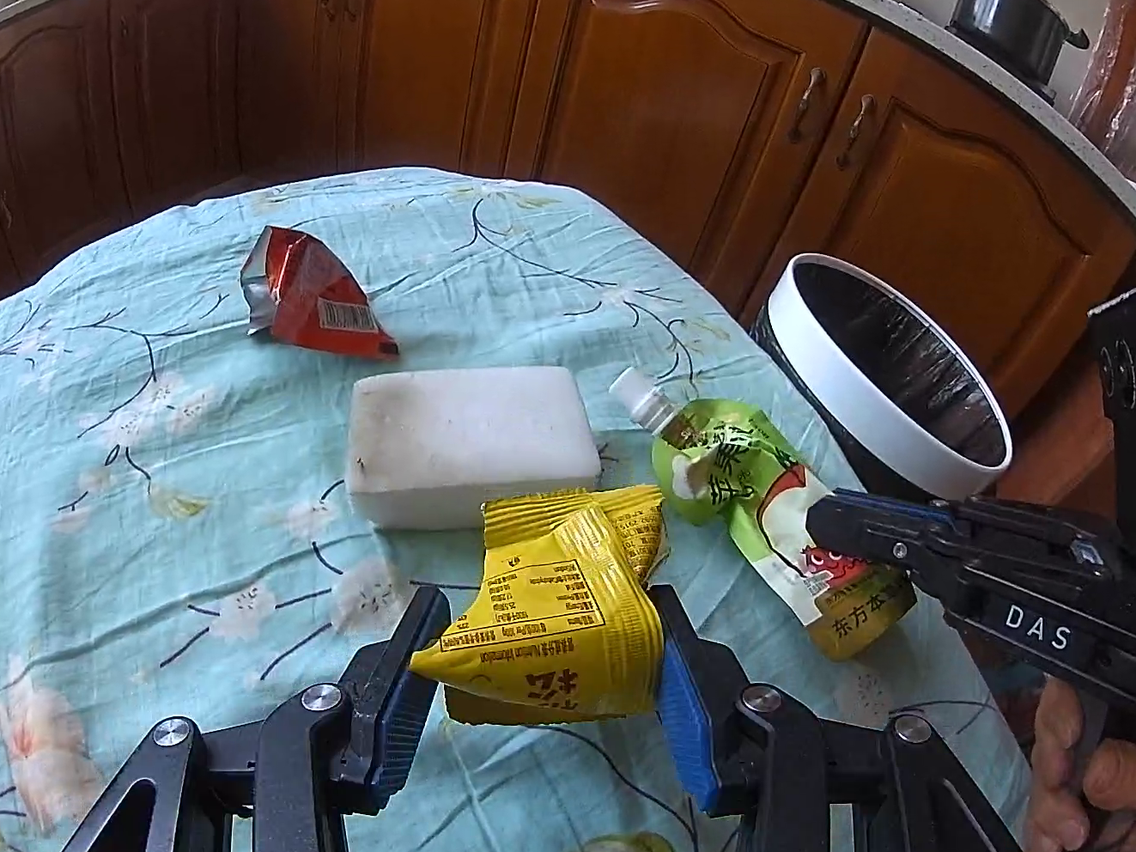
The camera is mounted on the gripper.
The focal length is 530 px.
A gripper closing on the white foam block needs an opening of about fifty-five millimetres.
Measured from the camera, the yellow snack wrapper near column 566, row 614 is one hundred millimetres away.
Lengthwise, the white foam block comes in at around eighty millimetres.
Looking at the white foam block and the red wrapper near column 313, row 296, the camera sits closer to the white foam block.
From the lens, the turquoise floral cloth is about one hundred sixty-nine millimetres away.
